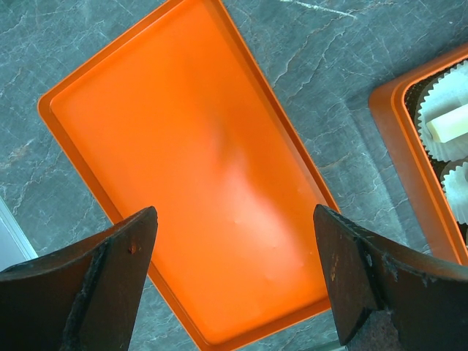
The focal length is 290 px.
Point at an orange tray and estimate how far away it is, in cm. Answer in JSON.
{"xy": [171, 122], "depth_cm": 27.5}
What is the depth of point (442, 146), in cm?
23.2
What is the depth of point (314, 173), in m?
0.270
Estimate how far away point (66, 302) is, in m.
0.071
